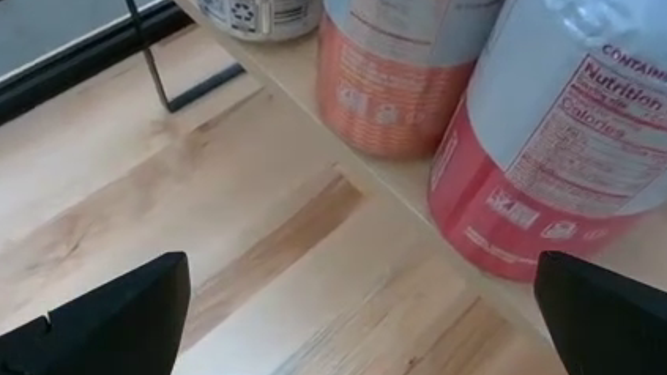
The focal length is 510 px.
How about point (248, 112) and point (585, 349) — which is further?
point (248, 112)

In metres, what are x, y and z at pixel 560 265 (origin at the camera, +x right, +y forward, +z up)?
(0.044, 0.100, -0.015)

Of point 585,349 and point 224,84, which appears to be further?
point 224,84

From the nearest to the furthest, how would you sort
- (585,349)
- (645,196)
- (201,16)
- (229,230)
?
(585,349)
(645,196)
(201,16)
(229,230)

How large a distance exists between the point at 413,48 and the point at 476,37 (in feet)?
0.060

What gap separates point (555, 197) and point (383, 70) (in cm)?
6.5

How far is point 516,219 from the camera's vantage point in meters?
0.165

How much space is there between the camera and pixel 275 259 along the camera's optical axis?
32.8 centimetres

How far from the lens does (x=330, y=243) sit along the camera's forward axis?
33.7cm

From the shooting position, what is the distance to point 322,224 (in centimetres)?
34.3

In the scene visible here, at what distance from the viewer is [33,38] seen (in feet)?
1.392

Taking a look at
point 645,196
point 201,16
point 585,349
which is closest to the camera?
point 585,349

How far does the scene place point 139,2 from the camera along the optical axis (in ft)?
1.295

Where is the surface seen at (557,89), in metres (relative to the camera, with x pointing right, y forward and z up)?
(0.056, 0.130, 0.025)

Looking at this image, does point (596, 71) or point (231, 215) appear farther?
point (231, 215)

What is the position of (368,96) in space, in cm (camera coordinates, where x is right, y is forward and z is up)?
(1.2, 17.5, 3.1)

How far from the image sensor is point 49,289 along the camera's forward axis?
0.303 m

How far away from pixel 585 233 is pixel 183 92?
0.308 meters

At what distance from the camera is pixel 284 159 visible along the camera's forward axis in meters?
0.365

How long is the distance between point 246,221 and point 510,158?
21.8 cm

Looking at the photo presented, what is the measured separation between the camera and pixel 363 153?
0.202m

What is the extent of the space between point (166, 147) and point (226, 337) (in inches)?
5.66

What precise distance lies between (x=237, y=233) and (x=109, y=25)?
0.696 ft
